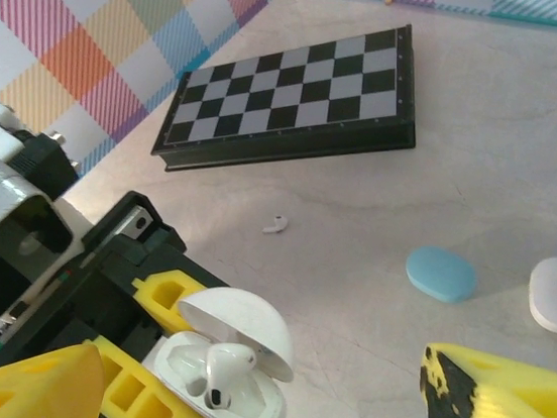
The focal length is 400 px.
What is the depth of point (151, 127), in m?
0.684
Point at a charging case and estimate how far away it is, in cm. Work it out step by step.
Location: (222, 314)
Edges: (198, 412), (270, 304)
Size in the image = √((270 - 198)² + (412 - 304)²) = 130 px
True size ≈ 4.1 cm
Depth = focal length × true size / size in the image = 400 × 4.1 / 130 = 12.6 cm
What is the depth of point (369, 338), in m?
0.369
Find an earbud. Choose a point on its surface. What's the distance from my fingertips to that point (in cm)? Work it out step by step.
Where the fingertips would meet: at (260, 365), depth ≈ 9.3 cm
Earbud: at (229, 360), depth ≈ 12.8 cm
Ahead = object depth - fingertip depth = 12.8 - 9.3 = 3.5 cm
Right of the fingertips ≈ -1.0 cm
Down from the fingertips ≈ 1.2 cm
Total distance = √(ahead² + right² + down²) = √(3.5² + (-1.0)² + 1.2²) = 3.8 cm
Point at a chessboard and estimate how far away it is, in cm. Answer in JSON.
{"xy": [338, 97], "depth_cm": 49.7}
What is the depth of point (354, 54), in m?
0.530
